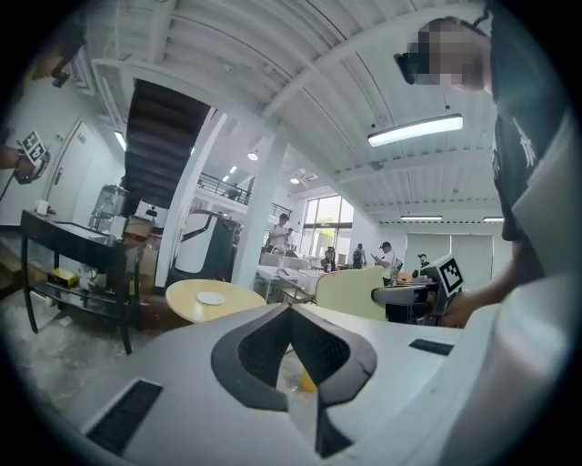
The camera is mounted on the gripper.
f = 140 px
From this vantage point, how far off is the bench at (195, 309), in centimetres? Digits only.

50

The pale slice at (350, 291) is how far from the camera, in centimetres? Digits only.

22

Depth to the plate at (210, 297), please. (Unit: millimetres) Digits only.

651

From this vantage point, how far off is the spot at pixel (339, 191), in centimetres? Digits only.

291

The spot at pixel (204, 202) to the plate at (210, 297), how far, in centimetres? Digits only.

619

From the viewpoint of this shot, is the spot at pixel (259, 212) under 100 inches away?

yes

